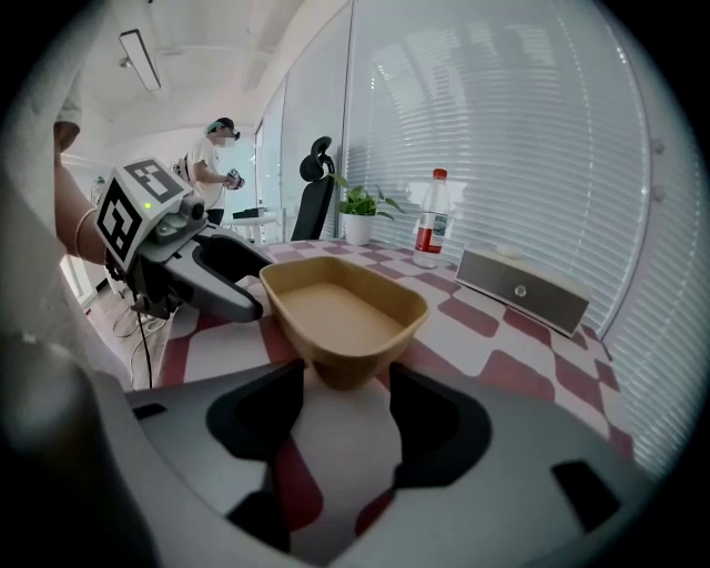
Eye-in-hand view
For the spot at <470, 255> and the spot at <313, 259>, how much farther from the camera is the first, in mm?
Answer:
48 mm
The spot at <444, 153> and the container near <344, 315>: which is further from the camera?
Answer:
The spot at <444, 153>
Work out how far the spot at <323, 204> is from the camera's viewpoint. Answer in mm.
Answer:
594 mm
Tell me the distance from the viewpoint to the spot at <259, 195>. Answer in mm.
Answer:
2805 mm
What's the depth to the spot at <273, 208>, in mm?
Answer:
1986 mm
